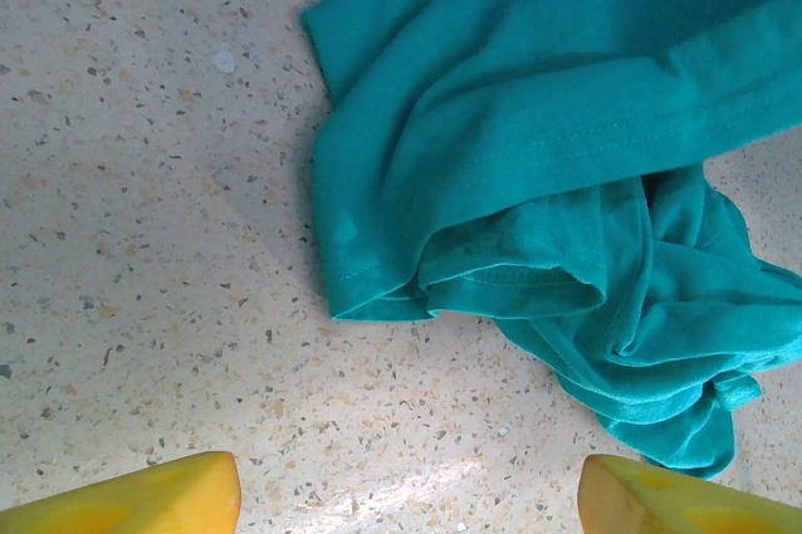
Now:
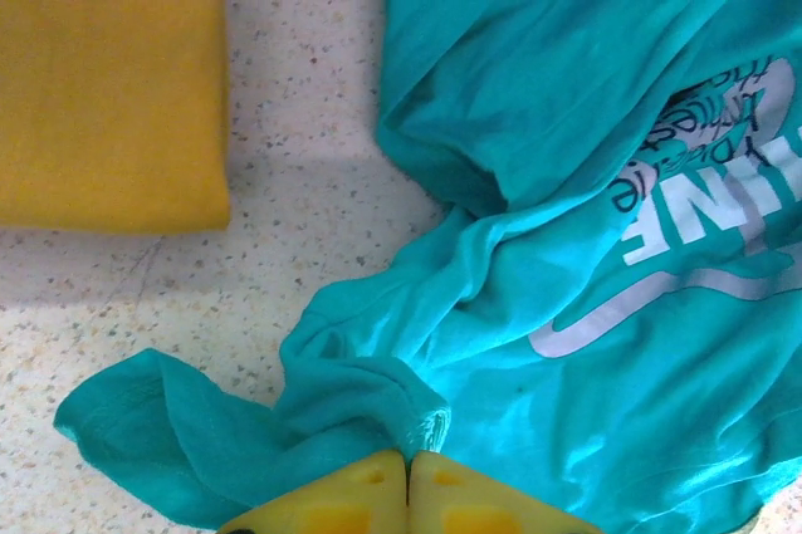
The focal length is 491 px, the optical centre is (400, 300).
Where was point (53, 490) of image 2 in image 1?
out of view
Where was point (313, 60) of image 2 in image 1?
out of view
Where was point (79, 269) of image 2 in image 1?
out of view
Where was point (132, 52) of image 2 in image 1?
out of view
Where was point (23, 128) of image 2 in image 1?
out of view
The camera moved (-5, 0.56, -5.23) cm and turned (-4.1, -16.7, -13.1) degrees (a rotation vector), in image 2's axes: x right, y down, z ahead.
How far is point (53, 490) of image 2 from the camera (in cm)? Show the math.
Same point in image 1: out of view, so can't triangulate
Depth ~ 20.0 cm
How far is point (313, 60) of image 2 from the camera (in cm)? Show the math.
Same point in image 1: out of view, so can't triangulate
Depth ~ 20.4 cm
